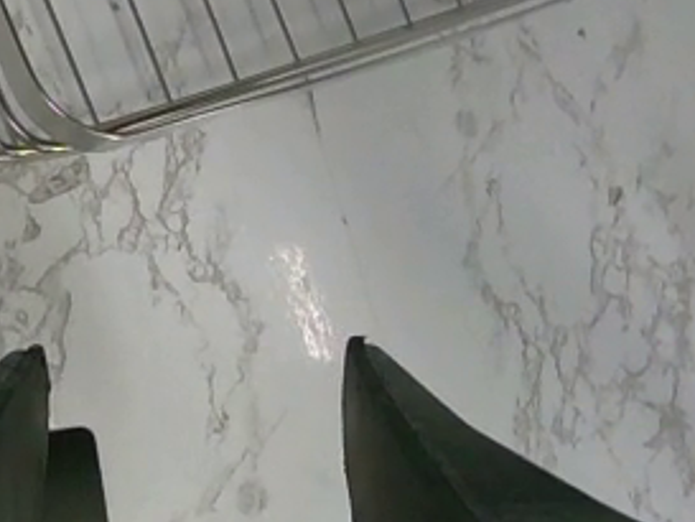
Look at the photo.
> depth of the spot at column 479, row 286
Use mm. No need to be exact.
449 mm
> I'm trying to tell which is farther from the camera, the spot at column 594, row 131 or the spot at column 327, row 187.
the spot at column 594, row 131
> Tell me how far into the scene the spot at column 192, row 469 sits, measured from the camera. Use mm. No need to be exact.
356 mm
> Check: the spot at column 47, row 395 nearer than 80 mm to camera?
no
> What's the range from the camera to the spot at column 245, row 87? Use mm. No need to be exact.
335 mm
